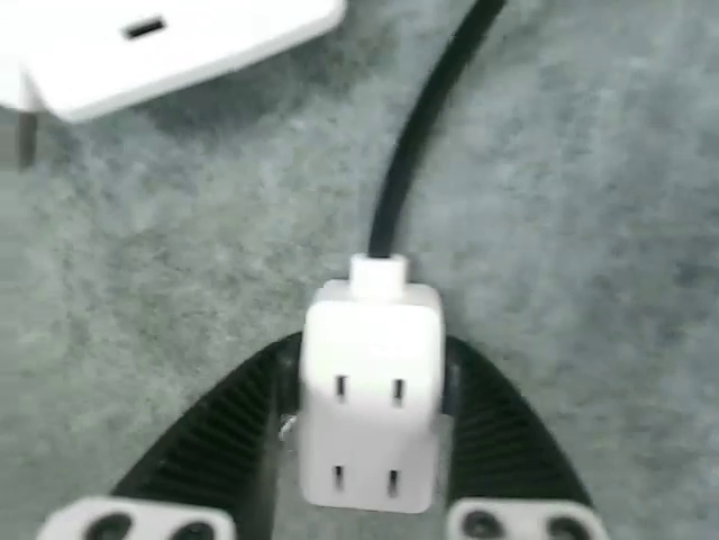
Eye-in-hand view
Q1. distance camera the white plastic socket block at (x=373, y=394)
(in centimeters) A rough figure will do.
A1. 11 cm.

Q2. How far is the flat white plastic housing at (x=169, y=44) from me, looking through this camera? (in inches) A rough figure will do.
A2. 3 in.

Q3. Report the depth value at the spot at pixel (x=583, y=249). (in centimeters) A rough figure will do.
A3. 11 cm.

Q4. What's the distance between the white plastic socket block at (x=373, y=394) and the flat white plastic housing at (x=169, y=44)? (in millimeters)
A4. 75 mm.

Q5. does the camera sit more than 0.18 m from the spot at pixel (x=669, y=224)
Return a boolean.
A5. False

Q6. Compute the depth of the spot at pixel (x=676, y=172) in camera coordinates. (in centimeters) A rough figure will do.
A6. 10 cm.

